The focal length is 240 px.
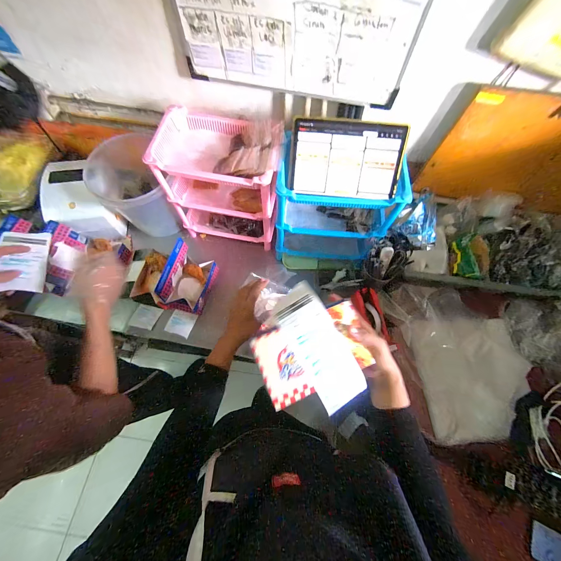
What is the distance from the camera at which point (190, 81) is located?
0.622 metres

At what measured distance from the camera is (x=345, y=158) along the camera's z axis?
0.560 metres

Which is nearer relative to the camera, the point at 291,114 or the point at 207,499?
the point at 207,499

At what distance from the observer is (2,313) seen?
67.8 cm

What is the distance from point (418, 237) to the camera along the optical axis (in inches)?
25.37

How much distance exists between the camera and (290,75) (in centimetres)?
54.7

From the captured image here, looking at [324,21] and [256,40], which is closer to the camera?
[324,21]

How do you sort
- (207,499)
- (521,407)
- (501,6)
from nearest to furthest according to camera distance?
(207,499) → (501,6) → (521,407)

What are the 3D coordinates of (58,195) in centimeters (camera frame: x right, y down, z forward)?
(-64.7, -24.8, 70.6)

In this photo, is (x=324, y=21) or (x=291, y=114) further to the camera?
(x=291, y=114)

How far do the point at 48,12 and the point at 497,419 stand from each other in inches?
55.80

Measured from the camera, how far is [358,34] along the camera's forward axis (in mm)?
463

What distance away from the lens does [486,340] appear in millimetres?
705

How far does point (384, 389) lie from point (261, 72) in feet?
2.327

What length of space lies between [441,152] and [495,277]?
0.400 metres

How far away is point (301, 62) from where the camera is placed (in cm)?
52.2

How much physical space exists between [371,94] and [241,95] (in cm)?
32.3

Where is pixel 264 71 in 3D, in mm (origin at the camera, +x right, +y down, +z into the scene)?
(-36, -473, 548)

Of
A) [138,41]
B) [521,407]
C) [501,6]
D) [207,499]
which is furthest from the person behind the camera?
[521,407]

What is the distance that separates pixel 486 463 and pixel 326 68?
3.217 feet

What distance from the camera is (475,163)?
654 millimetres

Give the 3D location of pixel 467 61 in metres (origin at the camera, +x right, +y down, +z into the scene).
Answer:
(0.393, -0.460, 0.510)

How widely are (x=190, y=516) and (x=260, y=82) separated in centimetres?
85.4
